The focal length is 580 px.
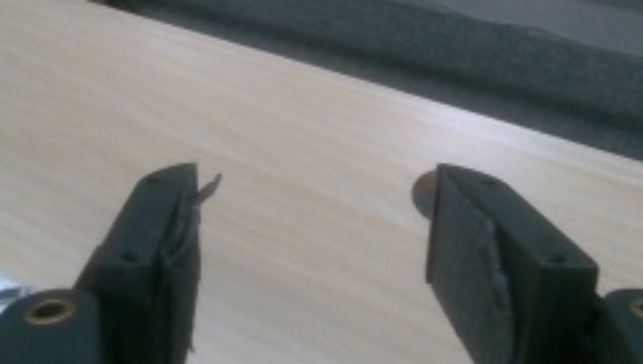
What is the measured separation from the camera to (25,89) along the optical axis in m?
0.465

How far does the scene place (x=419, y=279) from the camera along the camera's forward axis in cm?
35.2

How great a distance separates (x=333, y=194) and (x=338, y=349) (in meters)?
0.109

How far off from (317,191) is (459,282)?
0.989 feet

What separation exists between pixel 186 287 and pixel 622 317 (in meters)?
0.055

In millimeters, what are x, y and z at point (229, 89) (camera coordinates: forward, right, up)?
(463, -75, 74)

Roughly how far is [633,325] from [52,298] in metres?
0.066

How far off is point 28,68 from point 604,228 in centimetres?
46.1

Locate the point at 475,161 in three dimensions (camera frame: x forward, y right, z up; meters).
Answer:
(0.411, 0.104, 0.014)

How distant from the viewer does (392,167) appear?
40.9cm

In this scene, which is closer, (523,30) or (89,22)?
(89,22)

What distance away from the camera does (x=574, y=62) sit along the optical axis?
4.697 ft

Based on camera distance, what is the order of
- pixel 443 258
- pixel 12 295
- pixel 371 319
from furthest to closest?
pixel 371 319 > pixel 12 295 > pixel 443 258

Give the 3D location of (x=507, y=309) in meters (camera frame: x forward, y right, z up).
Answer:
(0.080, 0.024, -0.017)

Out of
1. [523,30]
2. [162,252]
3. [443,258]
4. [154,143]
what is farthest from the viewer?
[523,30]

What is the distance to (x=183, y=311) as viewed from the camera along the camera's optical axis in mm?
81

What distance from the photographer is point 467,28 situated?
152.6 cm

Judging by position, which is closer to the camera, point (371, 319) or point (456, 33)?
point (371, 319)

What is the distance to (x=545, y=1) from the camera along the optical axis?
5.224 ft

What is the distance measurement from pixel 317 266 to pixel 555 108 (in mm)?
1127

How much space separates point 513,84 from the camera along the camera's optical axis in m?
1.388

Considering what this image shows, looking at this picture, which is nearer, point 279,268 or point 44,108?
point 279,268

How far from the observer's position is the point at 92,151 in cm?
42.0
